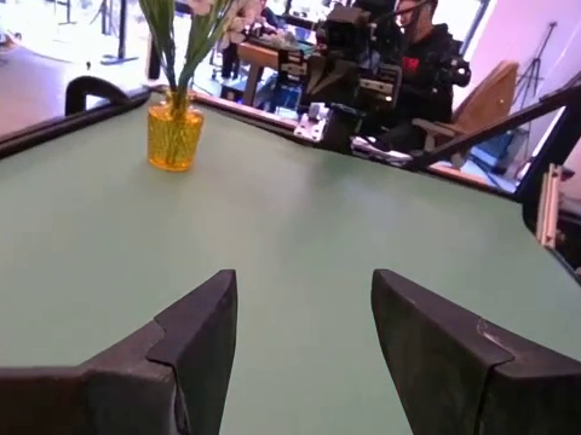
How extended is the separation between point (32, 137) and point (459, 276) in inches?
21.36

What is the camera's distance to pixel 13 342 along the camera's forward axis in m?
0.24

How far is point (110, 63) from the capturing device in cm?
387.4

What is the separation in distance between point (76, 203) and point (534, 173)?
73.5cm

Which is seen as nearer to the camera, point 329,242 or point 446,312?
point 446,312

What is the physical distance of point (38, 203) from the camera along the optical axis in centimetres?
37.0

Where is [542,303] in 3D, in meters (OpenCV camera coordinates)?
(0.296, 0.102, 0.473)

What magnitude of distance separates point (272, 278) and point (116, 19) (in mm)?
4558

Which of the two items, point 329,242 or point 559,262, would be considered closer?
point 329,242

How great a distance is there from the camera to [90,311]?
0.28 metres

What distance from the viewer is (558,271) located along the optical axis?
0.57m

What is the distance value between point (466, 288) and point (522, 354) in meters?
0.43

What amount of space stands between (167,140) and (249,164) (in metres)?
0.14

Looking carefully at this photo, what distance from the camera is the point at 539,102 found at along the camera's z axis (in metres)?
0.67

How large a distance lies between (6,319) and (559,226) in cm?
85.4

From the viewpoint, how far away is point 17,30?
372.0cm

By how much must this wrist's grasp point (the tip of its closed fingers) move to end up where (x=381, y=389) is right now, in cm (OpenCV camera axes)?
(6.4, 10.8, 18.3)

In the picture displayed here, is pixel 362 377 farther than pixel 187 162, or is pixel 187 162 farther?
pixel 187 162

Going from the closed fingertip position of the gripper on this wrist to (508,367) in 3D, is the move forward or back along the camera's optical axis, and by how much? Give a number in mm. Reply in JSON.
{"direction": "back", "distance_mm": 51}

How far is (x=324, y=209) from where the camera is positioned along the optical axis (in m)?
0.53

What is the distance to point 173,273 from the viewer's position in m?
0.34

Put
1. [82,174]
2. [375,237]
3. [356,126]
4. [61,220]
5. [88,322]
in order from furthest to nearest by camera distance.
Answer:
[356,126], [375,237], [82,174], [61,220], [88,322]

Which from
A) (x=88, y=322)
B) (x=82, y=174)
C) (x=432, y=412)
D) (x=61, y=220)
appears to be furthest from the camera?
(x=82, y=174)

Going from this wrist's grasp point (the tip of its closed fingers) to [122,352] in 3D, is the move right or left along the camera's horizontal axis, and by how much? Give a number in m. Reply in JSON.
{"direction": "left", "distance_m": 0.031}

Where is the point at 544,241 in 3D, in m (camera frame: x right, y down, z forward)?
(0.413, 0.039, 0.658)

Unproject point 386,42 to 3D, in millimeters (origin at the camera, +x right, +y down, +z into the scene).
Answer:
(141, -258, 585)

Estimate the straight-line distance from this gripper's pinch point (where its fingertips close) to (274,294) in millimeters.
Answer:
250
